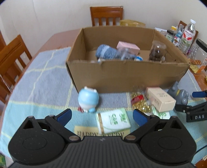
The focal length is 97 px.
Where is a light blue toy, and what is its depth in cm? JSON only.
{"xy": [88, 99], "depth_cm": 19.4}
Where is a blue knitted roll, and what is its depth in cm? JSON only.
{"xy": [106, 51], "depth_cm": 29.9}
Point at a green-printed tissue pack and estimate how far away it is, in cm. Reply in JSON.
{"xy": [113, 121], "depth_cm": 17.9}
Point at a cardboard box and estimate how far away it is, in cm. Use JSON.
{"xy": [123, 74], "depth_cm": 18.3}
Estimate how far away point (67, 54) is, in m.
0.371
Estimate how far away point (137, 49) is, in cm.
32.1
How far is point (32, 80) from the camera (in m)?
0.289
